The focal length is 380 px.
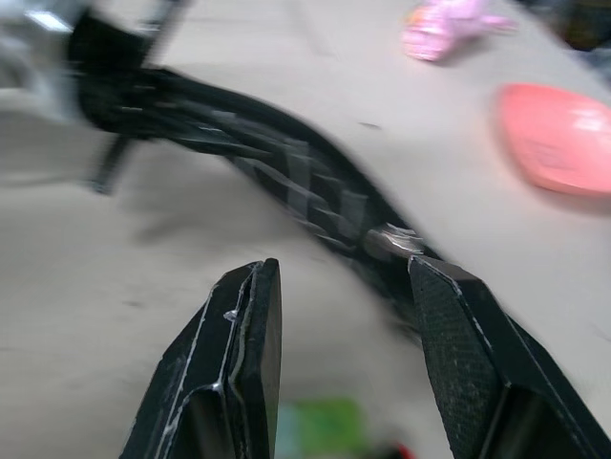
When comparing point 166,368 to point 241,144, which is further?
point 241,144

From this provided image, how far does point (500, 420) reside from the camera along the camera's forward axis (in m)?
0.061

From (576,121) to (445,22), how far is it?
171 mm

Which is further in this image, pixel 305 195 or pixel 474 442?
pixel 305 195

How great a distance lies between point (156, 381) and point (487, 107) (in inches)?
17.82

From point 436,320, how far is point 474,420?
2.2 centimetres

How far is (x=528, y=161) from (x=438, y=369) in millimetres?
334

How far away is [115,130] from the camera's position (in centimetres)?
20.9

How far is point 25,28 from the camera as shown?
16.6 centimetres

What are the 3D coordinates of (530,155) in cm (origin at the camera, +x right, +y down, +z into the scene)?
(22.2, -7.4, 35.8)

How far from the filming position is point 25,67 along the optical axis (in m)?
0.182

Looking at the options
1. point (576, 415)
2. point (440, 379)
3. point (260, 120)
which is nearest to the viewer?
point (576, 415)

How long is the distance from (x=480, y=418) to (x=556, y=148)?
0.396m

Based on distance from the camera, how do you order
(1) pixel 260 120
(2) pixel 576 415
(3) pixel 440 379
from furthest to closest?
1. (1) pixel 260 120
2. (3) pixel 440 379
3. (2) pixel 576 415

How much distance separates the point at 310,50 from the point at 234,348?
416 millimetres

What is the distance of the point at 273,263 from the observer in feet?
0.294

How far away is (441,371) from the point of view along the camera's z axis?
0.080 metres

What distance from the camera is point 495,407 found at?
0.060 m

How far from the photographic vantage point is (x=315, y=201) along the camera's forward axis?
0.654 feet

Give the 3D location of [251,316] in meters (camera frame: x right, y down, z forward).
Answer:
(-0.009, 0.016, 0.070)

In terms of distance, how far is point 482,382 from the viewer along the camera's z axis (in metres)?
0.063

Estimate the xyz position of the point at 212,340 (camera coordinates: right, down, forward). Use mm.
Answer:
(-15, 19, 65)
